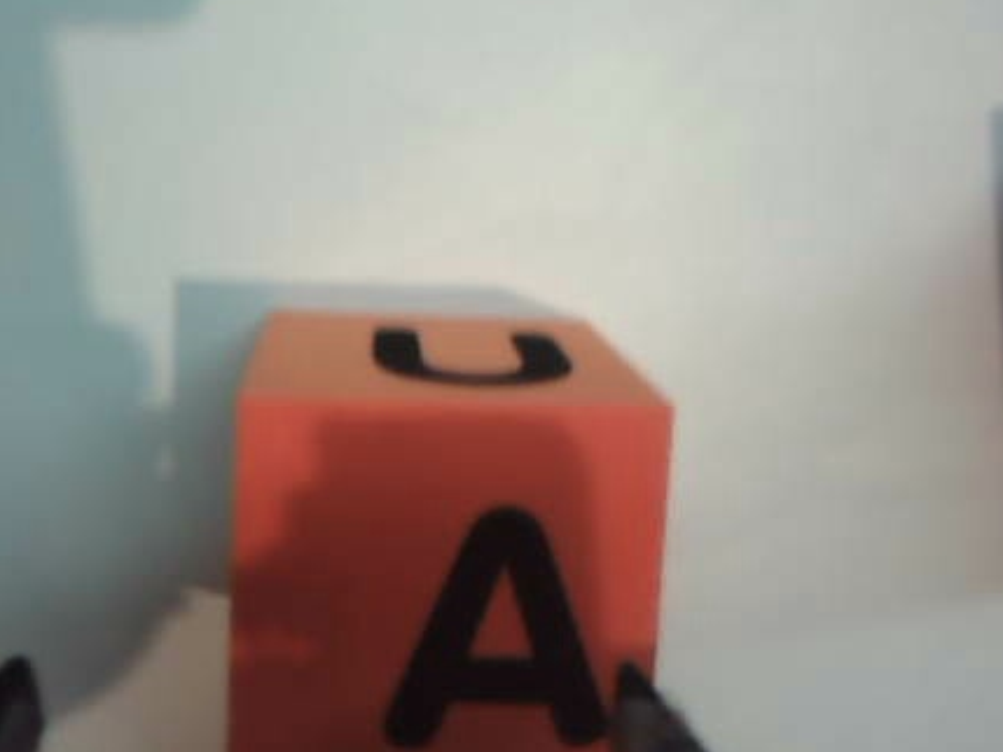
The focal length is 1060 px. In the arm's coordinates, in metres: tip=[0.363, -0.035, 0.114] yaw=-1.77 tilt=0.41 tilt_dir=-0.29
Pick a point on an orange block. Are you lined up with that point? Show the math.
Orange block: at (447, 503)
Where the gripper would land: (336, 577)
Error right in the image ≈ 0.013 m
Error up in the image ≈ 0.009 m
Image right, in the arm's axes = (cos(yaw), sin(yaw)) = (cos(-1.77), sin(-1.77)) = (-0.198, -0.980)
Image up, in the arm's axes = (-sin(yaw), cos(yaw)) = (0.980, -0.198)
Move = error right × image right + error up × image up = 0.013 × (-0.198, -0.980) + 0.009 × (0.980, -0.198) = (0.006, -0.015) m
Goal = tip + move = (0.363, -0.035) + (0.006, -0.015) = (0.369, -0.050) m
Distance to move = √(0.006² + (-0.015)²) = 0.016 m
Lined up (within 0.02 m)? 0.016 < 0.02, so yes
